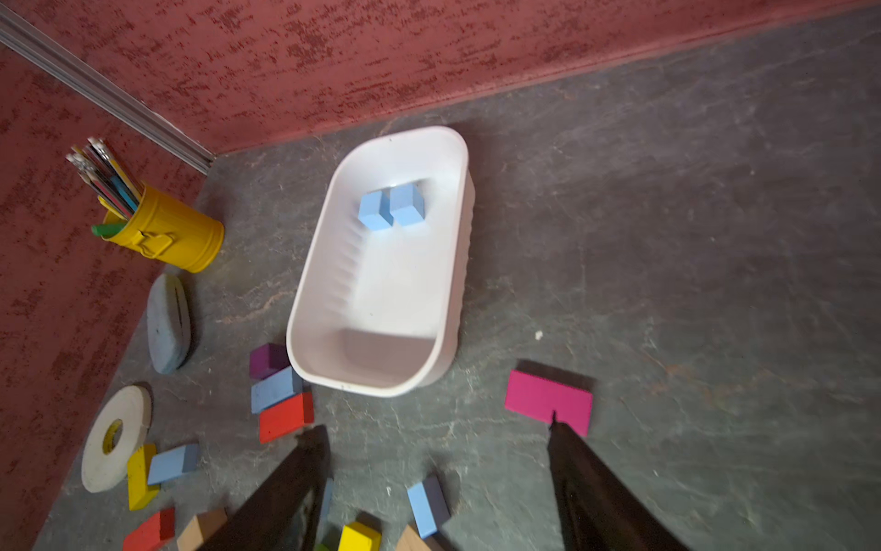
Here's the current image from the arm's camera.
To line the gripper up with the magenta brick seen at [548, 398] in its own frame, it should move 0.085 metres to the right and 0.098 metres down.
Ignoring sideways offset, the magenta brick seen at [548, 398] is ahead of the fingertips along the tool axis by 0.107 metres.
